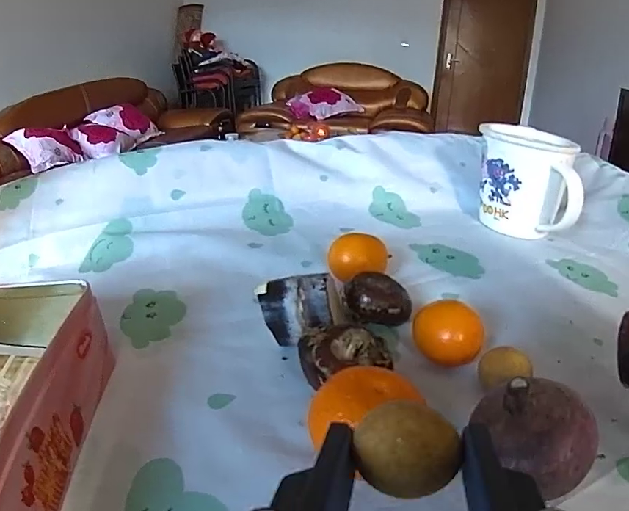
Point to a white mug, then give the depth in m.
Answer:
(527,183), 0.364 m

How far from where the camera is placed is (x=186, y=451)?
0.570ft

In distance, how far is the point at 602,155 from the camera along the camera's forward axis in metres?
1.893

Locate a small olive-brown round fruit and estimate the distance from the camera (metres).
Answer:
(407,449), 0.097 metres

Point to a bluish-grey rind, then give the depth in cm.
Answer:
(303,311), 22.3 cm

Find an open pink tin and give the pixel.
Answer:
[17, 468]

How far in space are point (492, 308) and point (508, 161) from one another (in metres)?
0.163

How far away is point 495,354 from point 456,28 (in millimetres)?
4345

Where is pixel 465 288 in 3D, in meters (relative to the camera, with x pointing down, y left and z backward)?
(0.022, -0.103, -0.295)

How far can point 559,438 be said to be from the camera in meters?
0.124

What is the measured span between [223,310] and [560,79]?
372.4cm

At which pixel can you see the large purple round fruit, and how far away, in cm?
(538, 436), 12.7 cm

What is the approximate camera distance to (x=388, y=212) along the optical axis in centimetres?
43.5

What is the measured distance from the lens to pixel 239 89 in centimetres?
395.1

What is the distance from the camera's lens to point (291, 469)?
165 millimetres

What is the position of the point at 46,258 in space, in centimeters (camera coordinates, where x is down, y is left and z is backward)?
(-0.6, 23.8, -34.5)

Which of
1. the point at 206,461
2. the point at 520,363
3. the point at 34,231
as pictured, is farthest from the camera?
the point at 34,231

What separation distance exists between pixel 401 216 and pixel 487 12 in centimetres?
419.8

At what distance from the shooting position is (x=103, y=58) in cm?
311.0

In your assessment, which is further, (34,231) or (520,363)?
(34,231)

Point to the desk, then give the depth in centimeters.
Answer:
(274, 174), 43.2 centimeters

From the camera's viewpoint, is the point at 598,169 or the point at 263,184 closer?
the point at 263,184

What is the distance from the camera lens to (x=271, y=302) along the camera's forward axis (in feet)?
0.742
